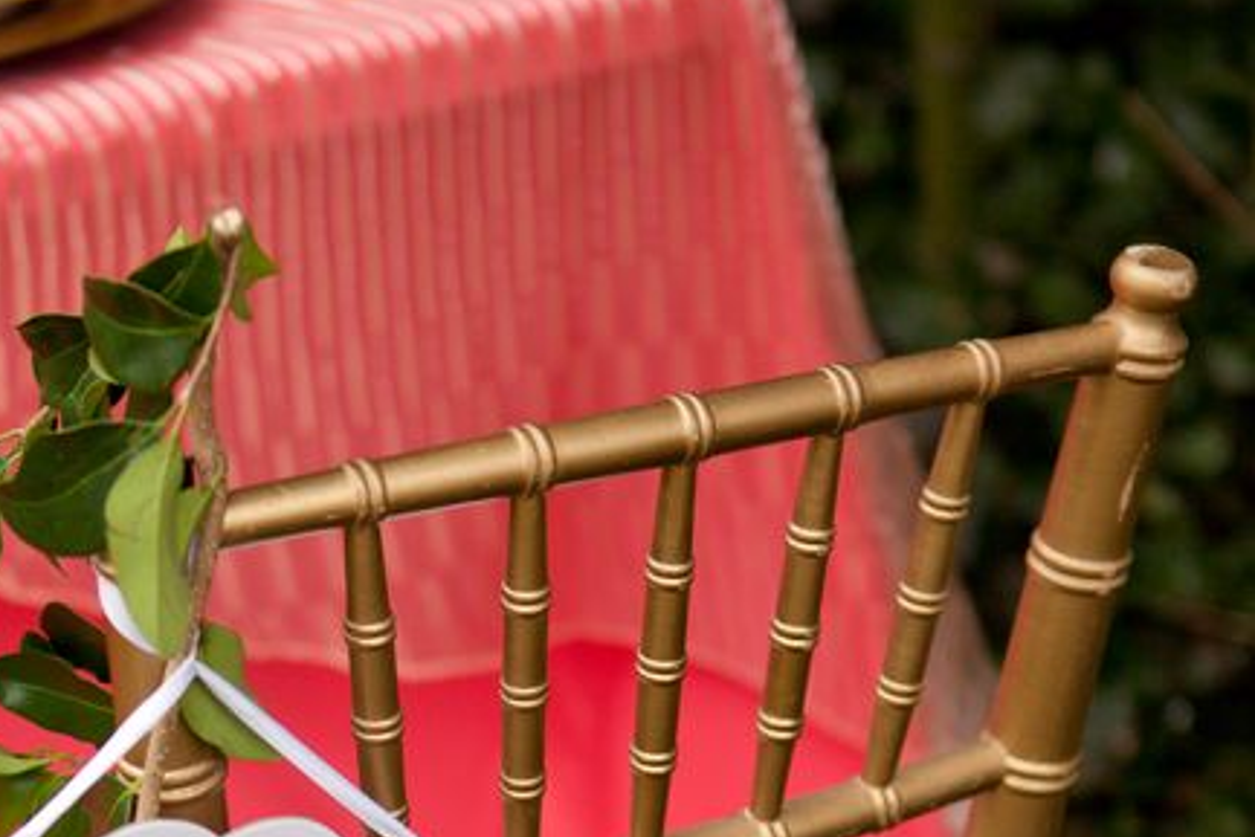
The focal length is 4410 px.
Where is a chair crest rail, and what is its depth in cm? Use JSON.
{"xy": [659, 432], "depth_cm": 152.6}
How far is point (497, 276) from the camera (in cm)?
220.7
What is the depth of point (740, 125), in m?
2.195
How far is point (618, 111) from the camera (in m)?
2.181
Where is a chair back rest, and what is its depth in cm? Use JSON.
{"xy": [778, 815], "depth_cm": 165.5}
